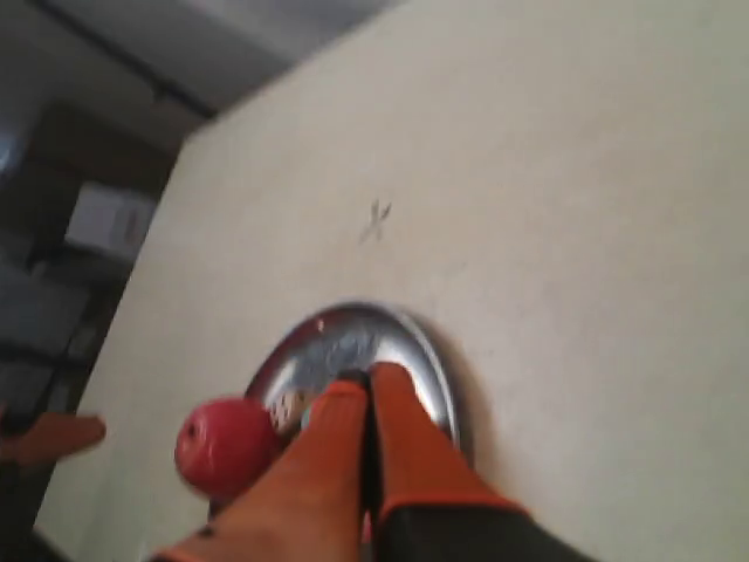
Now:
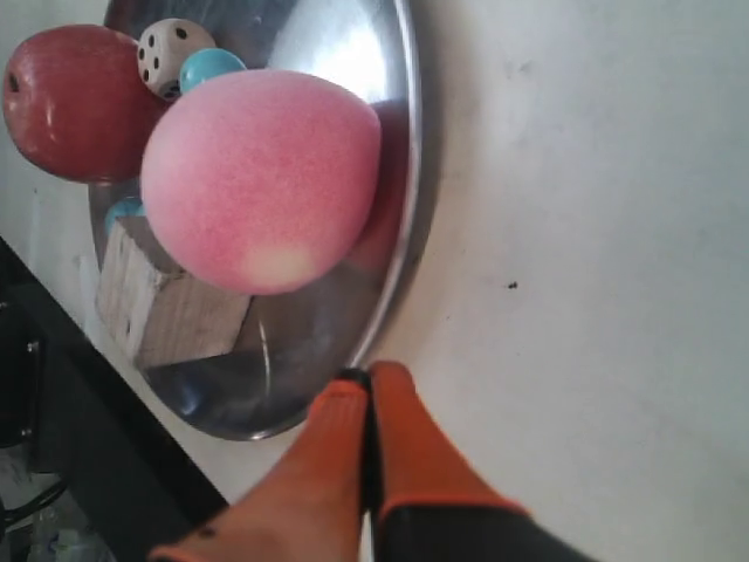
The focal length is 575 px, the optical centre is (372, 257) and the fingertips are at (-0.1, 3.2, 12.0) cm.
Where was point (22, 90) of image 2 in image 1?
[197, 435]
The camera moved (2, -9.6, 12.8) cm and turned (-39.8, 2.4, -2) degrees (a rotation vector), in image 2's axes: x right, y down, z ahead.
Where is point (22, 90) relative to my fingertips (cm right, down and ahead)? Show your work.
Match in image 1: (197, 435)
Lens distortion: small
With the camera's turn undone = (197, 435) rotated by (39.8, -2.4, 2) degrees = (163, 10)
Disparity in x = 163 - 22 = 141 px
Pixels from centre = 163 - 372 = -209 px
Depth = (focal length × move right - pixels from centre × move ahead) / disparity = (575 × 2 - (-209) × 12.8) / 141 = (1150 - (-2675.2)) / 141 = 3825.2 / 141 = 27.1 cm
Right of the camera ≈ -16.2 cm
Down from the camera ≈ -7.8 cm
From the fingertips = (right, down, depth) - fingertips = (-16.2, -7.8, 27.1) - (-0.1, 3.2, 12.0) = (-16.1, -11.0, 15.1) cm
Would the fingertips close on that exact spot? no
